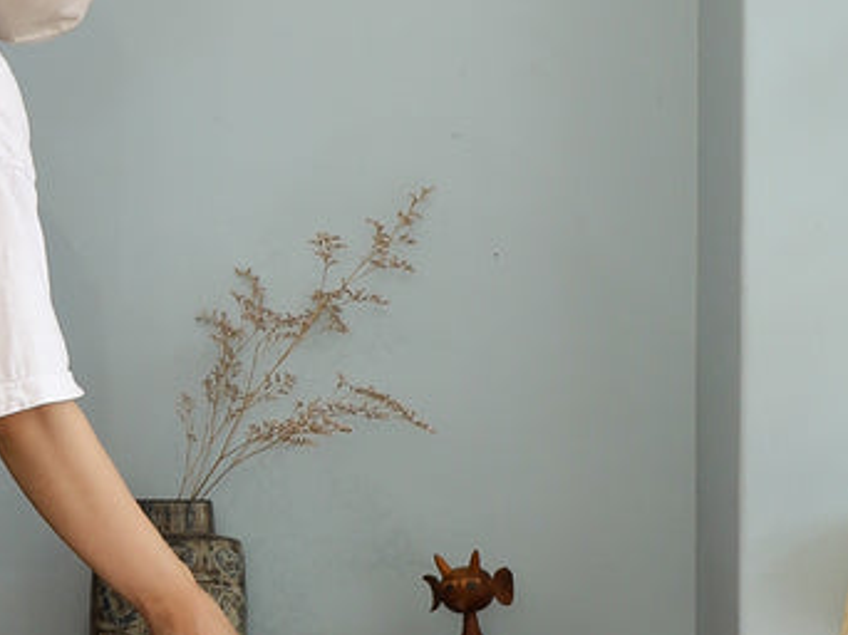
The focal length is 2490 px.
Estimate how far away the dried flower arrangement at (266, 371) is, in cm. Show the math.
Edge pixels: (425, 189), (183, 498)
Physical size ≈ 44.0 cm
Apparent size = sqrt((425 - 183)^2 + (498 - 189)^2) = 392 px
Depth = focal length * physical size / apparent size = 2490 * 44.0 / 392 = 279.5 cm
